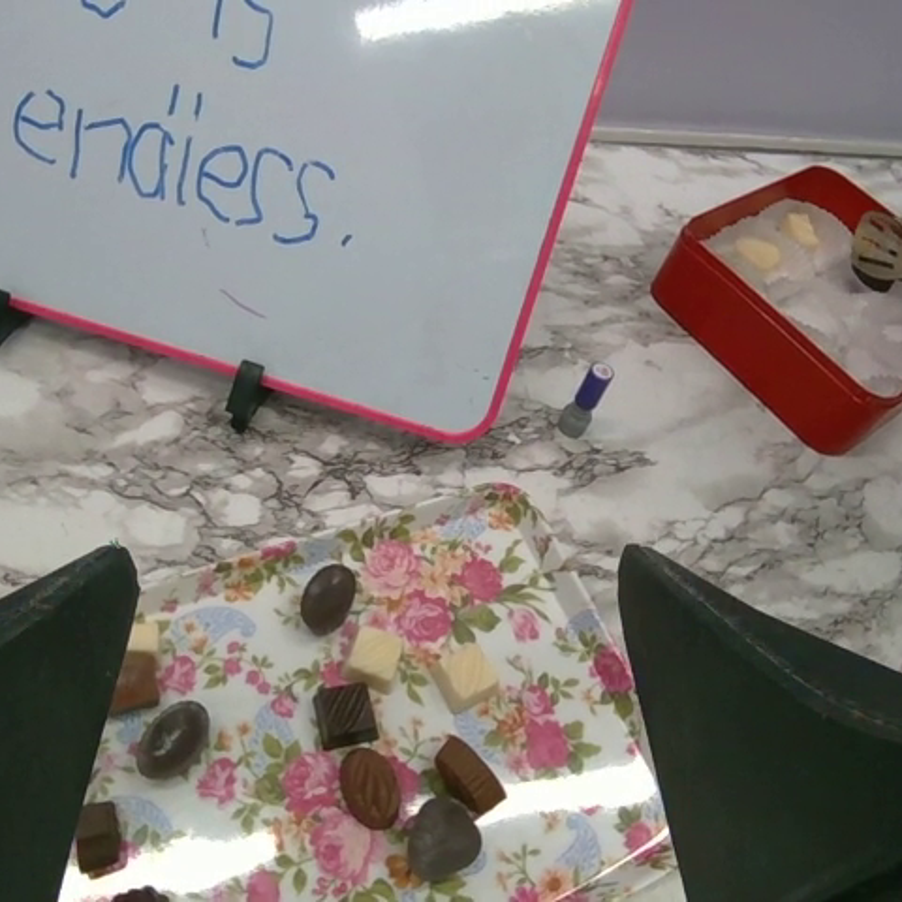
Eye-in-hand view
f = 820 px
Toward the flowered tray at (243, 831), the whiteboard at (243, 179) must move in the image in this vertical direction: down.
Considering only the image's vertical axis, the way the chocolate at (170, 746) lies from the whiteboard at (243, 179) is down.
Side of the flowered tray at (243, 831) the gripper is on (as seen in the image): right
